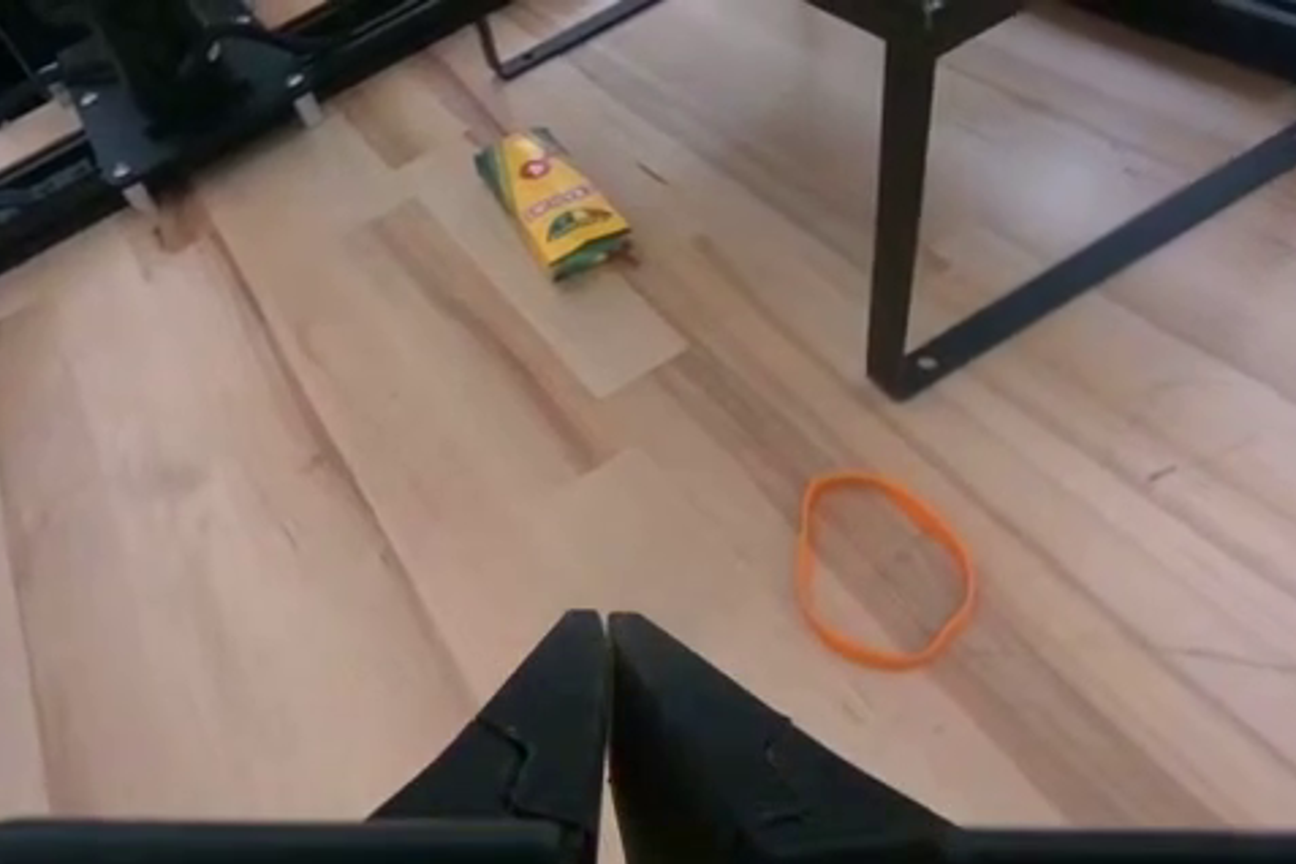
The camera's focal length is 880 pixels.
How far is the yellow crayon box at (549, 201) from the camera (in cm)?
39.4
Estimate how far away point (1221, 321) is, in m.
0.28
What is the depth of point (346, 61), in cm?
50.9
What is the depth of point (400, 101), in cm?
49.3
